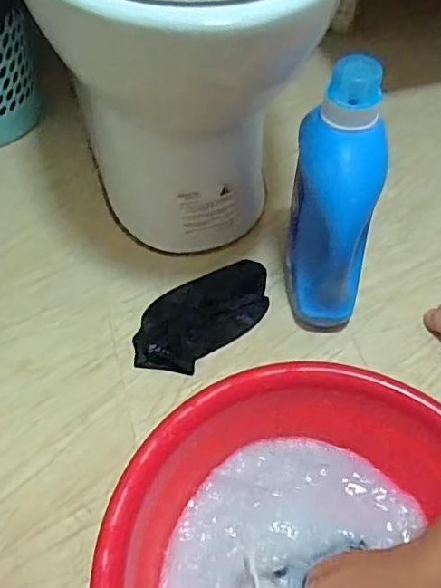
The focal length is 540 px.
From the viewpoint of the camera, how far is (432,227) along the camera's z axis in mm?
815

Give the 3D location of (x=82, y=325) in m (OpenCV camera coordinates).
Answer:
(-0.184, 0.042, 0.723)

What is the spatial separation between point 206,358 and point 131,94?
0.33 meters

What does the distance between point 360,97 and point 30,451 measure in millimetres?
530

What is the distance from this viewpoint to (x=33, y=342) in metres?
0.71

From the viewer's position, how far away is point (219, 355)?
693mm

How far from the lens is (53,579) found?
551mm

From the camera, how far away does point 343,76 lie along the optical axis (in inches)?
21.21

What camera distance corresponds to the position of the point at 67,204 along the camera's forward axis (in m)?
0.84

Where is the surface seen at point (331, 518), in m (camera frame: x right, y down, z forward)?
(0.114, 0.230, 0.563)

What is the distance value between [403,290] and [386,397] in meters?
0.26

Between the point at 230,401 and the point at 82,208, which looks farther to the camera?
the point at 82,208

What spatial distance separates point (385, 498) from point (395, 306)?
265mm

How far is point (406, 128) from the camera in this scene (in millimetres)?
918

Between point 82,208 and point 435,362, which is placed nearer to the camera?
point 435,362

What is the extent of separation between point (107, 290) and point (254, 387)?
0.30 metres

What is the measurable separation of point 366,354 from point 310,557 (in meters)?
0.25

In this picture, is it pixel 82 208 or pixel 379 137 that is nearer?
pixel 379 137

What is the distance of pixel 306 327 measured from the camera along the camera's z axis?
0.71 m

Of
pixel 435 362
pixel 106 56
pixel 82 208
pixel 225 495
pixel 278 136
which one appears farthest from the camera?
pixel 278 136

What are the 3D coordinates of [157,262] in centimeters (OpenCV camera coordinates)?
(-9.2, -4.6, 77.8)

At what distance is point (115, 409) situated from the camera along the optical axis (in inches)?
25.61

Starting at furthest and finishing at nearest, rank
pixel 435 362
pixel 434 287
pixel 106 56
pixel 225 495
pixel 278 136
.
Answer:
pixel 278 136 > pixel 434 287 > pixel 435 362 > pixel 225 495 > pixel 106 56
